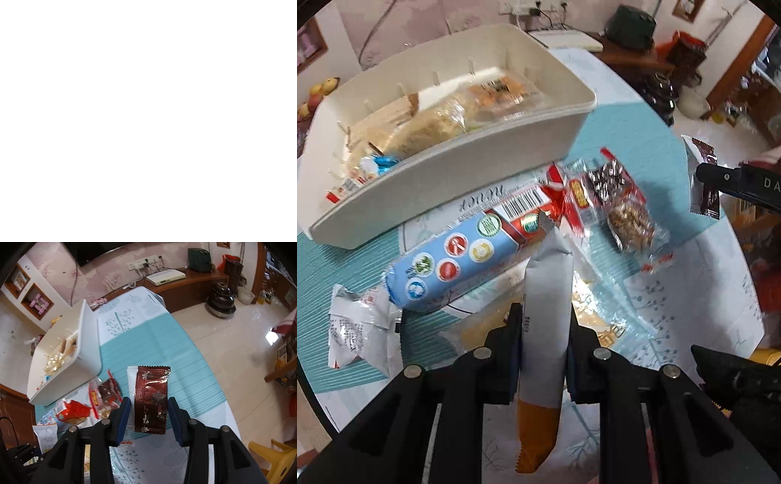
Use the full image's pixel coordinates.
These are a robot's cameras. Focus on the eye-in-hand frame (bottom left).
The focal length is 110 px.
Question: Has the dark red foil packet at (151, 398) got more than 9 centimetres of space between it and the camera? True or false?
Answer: true

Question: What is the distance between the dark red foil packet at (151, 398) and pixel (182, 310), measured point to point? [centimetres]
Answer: about 124.7 centimetres

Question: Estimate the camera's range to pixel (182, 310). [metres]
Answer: about 1.093 metres

